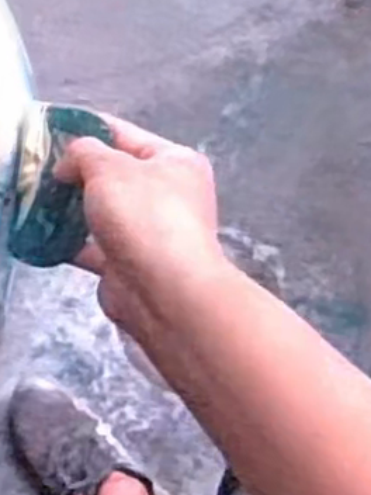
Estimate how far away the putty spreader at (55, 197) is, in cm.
55.9
